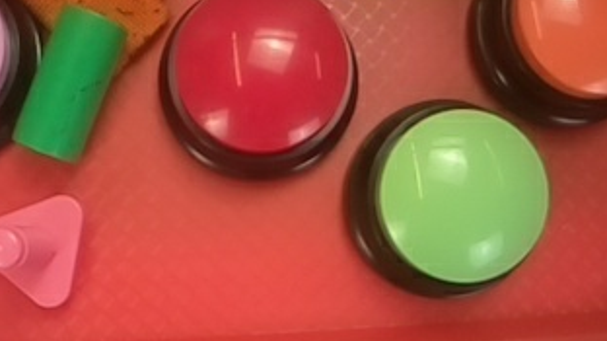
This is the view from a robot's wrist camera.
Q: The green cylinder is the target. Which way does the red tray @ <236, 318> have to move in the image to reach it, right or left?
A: Left.
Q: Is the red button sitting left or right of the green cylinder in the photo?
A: Right.
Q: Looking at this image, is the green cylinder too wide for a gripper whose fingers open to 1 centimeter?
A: Yep.
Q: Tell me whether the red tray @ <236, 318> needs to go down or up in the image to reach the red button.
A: Up.
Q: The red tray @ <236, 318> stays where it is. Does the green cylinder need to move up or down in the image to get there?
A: Down.
